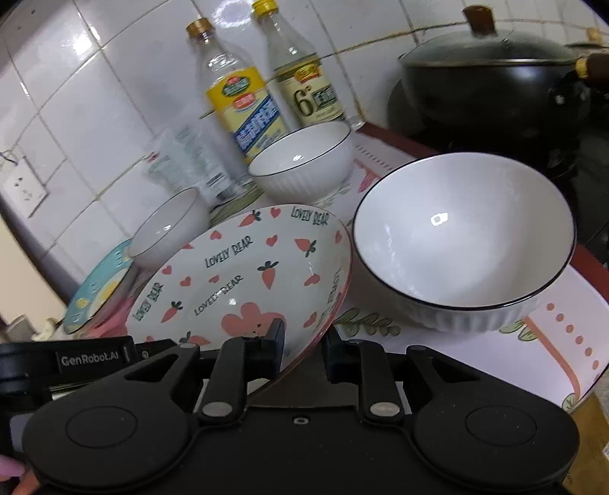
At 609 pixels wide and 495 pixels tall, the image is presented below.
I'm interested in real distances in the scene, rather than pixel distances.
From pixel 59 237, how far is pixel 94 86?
0.938 feet

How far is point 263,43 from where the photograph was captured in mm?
310

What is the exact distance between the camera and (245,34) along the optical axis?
29.7 cm

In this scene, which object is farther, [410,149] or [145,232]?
[145,232]

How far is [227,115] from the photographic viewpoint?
0.315 meters

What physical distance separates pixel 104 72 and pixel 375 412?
19.14 inches

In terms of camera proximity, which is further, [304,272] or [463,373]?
[304,272]

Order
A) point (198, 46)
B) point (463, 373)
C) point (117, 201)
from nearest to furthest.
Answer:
point (463, 373), point (198, 46), point (117, 201)

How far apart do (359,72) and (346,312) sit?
383 millimetres

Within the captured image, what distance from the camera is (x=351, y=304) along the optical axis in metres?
0.185

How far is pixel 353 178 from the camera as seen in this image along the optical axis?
30.1 cm

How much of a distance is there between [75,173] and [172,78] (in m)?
0.222

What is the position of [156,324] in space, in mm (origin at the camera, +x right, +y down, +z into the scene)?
(-118, 48, 210)

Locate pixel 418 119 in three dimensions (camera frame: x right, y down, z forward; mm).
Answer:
(207, -254, 421)

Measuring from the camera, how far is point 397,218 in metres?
0.161

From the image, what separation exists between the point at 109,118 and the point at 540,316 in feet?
1.736

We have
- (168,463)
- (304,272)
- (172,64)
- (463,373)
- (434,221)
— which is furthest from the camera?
(172,64)

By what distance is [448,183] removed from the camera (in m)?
0.158

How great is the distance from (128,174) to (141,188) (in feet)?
0.110

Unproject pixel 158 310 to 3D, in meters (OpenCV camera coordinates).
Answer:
(-0.120, 0.038, 0.218)

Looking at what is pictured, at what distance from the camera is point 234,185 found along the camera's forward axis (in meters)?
0.393

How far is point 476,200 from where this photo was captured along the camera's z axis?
0.150 m

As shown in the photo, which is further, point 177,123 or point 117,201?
point 117,201
